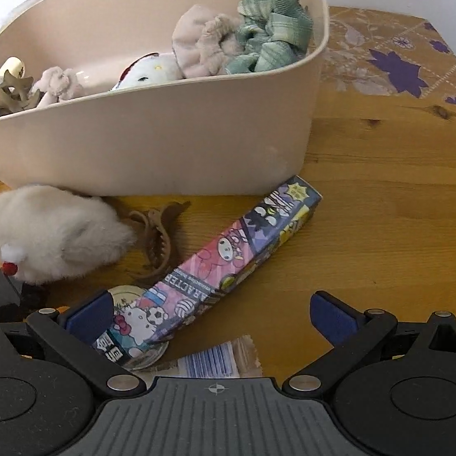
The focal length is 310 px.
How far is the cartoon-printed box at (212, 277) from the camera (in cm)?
17.0
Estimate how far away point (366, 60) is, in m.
0.269
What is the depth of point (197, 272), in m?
0.163
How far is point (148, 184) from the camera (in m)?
0.202
